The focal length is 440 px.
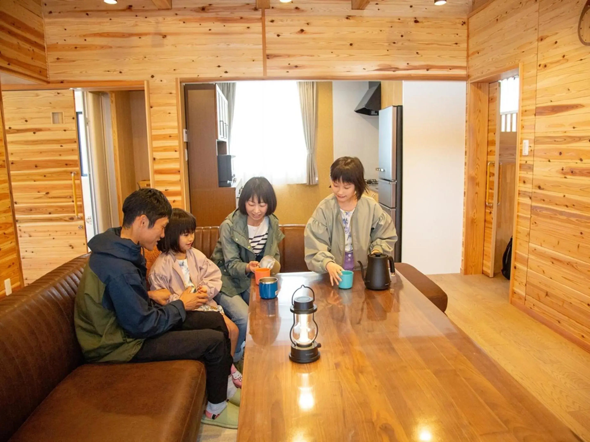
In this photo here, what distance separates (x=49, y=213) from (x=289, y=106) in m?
3.95

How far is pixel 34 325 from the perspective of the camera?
1759 mm

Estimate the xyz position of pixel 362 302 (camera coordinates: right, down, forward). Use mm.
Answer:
(299, 358, 1941)

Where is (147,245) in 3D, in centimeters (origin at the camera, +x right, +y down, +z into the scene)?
(-67, 11, 201)

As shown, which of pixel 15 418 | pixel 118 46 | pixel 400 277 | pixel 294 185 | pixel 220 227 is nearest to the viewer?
pixel 15 418

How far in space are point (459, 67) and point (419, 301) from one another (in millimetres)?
3345

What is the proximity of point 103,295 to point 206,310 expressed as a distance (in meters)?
0.65

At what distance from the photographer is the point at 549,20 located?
10.6ft

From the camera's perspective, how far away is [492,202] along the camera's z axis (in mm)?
4562

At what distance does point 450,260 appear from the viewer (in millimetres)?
4875

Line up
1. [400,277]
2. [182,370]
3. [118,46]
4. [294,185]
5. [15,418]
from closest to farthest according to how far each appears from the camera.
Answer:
[15,418], [182,370], [400,277], [118,46], [294,185]

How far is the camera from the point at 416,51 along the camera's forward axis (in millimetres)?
4359

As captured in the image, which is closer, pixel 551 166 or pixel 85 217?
pixel 551 166

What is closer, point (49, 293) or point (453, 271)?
point (49, 293)

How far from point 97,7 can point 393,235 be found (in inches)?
139

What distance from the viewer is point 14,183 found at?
427 cm

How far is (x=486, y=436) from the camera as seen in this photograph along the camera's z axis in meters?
1.05

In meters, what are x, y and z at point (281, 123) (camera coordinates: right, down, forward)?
(-0.22, -1.57, 7.04)

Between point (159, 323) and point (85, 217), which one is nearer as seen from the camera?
point (159, 323)

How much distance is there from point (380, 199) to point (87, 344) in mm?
4206

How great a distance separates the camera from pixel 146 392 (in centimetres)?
172

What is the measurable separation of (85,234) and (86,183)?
89cm

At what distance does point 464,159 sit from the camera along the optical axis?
471 cm
